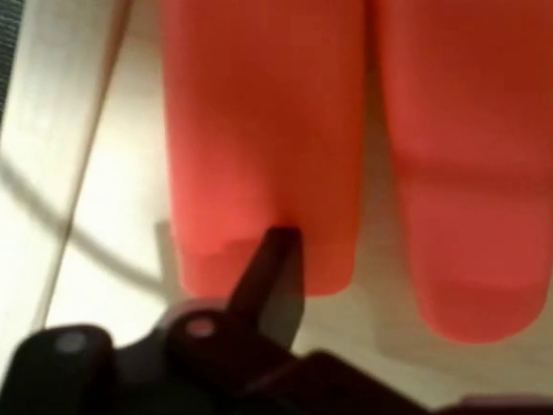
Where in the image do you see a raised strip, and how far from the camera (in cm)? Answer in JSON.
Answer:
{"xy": [51, 99], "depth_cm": 15.9}

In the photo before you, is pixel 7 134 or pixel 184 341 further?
pixel 7 134

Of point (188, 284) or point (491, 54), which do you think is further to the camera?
point (188, 284)

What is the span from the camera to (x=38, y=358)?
10.8cm

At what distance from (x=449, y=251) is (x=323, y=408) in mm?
73

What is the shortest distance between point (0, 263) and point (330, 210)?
86mm

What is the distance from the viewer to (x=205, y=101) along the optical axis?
5.45 inches

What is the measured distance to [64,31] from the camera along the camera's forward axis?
15.1 centimetres

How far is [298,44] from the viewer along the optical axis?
132 millimetres

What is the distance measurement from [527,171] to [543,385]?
96 millimetres

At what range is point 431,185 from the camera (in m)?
0.14

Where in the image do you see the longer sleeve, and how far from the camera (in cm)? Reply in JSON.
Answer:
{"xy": [261, 51], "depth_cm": 13.3}

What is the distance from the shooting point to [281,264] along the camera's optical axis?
0.14 m

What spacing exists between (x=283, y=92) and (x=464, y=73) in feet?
0.12

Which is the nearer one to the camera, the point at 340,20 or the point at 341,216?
the point at 340,20

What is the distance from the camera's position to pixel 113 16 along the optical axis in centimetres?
14.9

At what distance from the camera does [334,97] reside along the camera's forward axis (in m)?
0.14

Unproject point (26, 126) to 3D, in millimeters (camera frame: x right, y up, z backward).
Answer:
(-55, 18, -162)

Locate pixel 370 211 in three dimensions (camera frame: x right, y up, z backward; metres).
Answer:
(0.024, -0.001, -0.175)

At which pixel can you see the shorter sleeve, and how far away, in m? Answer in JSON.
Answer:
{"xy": [486, 108], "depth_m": 0.134}
